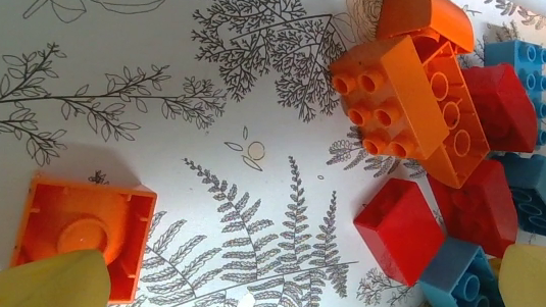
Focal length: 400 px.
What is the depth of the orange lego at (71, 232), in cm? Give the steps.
Real size ≈ 3.1 cm
Edge pixels: (21, 221), (143, 248)
Size in the image = √((143 - 21)² + (248 - 221)²) = 125 px
Distance = focal length · real size / size in the image = 400 · 3.1 / 125 = 9.9 cm
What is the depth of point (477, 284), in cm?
19.6
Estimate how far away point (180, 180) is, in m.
0.14
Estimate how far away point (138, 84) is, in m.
0.13
